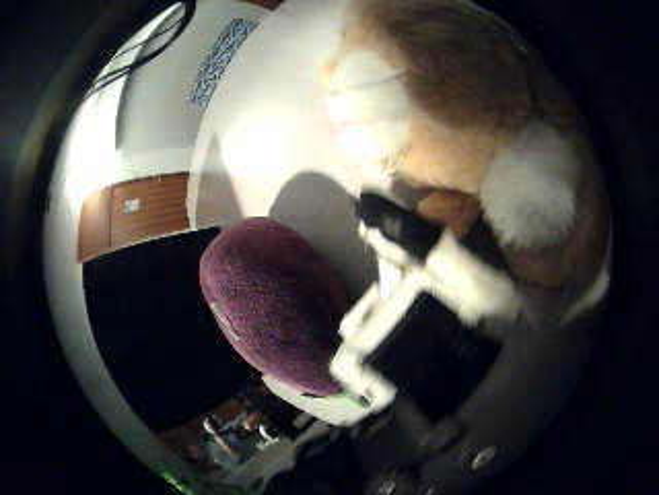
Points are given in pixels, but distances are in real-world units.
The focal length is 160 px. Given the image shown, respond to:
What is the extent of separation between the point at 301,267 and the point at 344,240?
0.043m

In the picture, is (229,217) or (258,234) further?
(229,217)

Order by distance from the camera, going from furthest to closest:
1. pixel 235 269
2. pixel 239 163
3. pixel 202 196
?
pixel 202 196 → pixel 239 163 → pixel 235 269

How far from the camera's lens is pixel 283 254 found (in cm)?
7.0

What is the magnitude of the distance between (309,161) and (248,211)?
0.108 m

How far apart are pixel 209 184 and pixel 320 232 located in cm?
29.2

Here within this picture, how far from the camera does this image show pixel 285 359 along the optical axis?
2.26 inches

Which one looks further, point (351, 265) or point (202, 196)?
point (202, 196)

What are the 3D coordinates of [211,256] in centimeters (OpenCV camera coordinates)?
(-5.6, 0.7, 6.4)

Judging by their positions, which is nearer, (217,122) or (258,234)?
(258,234)

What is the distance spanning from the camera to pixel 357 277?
0.106 meters

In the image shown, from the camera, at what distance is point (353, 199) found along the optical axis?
0.311ft

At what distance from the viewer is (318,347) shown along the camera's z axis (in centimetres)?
6.3

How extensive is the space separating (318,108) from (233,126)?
160 millimetres

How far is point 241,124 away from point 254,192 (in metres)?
0.100

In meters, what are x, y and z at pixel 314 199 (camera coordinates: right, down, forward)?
(-0.009, -0.033, 0.113)

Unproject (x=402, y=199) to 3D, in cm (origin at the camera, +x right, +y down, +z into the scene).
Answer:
(4.2, -2.4, 7.8)

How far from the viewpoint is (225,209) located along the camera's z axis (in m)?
0.217

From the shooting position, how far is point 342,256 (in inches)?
4.29

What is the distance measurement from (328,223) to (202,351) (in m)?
0.239

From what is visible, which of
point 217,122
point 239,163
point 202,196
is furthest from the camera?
point 202,196

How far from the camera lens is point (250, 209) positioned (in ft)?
0.557

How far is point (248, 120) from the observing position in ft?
0.467
